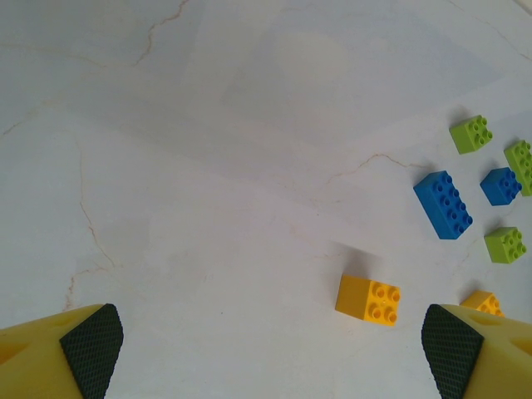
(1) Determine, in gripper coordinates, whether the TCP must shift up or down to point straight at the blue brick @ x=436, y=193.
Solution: down
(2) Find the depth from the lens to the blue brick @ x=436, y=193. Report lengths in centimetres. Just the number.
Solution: 31.5
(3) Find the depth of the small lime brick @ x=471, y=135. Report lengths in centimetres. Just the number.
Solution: 34.5
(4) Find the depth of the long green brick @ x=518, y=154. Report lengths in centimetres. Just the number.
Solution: 38.8
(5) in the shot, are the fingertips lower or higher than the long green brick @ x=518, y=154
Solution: lower
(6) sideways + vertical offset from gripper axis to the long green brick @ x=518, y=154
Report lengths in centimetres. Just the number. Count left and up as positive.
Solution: [-29.9, -4.8]
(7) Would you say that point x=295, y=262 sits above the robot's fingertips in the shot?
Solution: yes
